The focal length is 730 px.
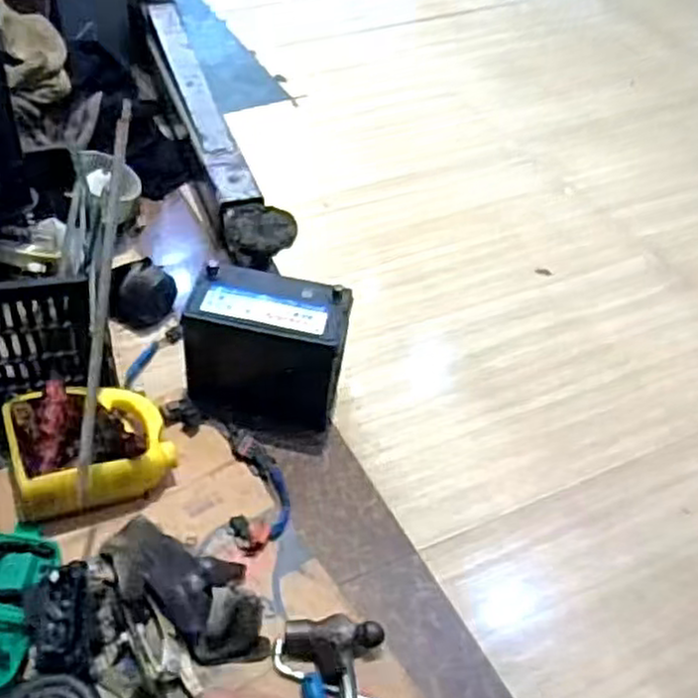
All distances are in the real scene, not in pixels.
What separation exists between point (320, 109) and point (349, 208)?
0.414 metres

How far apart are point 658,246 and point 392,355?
1.948 feet

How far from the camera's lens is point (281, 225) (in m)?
1.302

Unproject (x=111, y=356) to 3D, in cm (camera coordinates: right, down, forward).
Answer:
(-40.7, 1.3, 121.1)

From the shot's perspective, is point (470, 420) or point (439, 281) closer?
point (470, 420)

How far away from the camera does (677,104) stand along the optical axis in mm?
1935

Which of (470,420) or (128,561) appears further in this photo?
(470,420)

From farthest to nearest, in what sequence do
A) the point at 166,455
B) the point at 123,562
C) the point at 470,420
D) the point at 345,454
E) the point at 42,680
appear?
the point at 470,420 → the point at 345,454 → the point at 166,455 → the point at 123,562 → the point at 42,680

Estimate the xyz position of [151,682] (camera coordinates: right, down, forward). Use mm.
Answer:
(-219, 370, 774)

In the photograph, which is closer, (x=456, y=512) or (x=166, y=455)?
(x=166, y=455)

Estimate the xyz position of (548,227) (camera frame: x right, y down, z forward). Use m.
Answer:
(0.402, -0.247, 1.592)

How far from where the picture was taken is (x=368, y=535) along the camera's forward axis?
1058 millimetres

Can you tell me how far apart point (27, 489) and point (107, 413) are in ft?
0.466

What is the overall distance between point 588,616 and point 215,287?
68.6 cm

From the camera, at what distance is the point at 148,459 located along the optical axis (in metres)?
0.980

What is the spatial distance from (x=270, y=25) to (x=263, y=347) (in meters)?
1.491

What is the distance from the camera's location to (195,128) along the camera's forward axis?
1.524 metres

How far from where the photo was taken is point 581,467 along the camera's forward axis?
1.199m

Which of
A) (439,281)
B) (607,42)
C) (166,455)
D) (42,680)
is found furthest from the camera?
(607,42)

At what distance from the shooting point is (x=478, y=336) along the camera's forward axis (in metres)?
1.426

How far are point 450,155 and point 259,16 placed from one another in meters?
1.020

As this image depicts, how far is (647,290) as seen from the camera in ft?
4.820

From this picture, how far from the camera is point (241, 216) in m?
1.312
